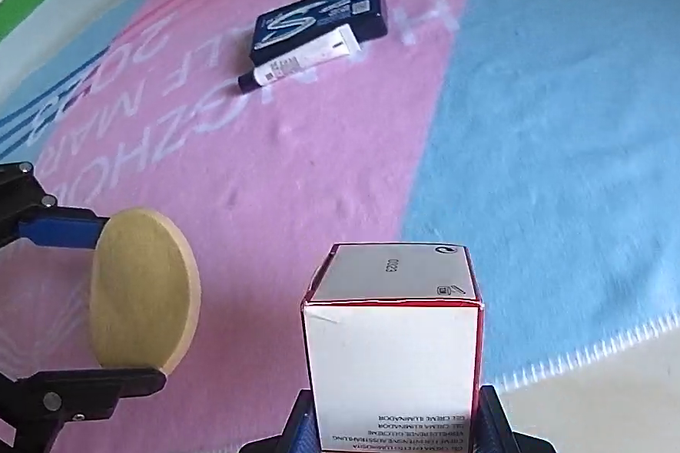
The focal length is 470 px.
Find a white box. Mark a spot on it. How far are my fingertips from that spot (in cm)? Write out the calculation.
Where the fingertips would meet: at (399, 416), depth: about 12.9 cm
White box: at (391, 315), depth: about 9.4 cm
Forward = object depth - fingertip depth = 9.4 - 12.9 = -3.5 cm
Right of the fingertips: about -0.2 cm
Down from the fingertips: about -3.1 cm
Distance = sqrt(forward^2 + right^2 + down^2) = sqrt((-3.5)^2 + (-0.2)^2 + (-3.1)^2) = 4.7 cm
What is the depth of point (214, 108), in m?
0.280
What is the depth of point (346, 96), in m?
0.248
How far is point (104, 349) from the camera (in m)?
0.175
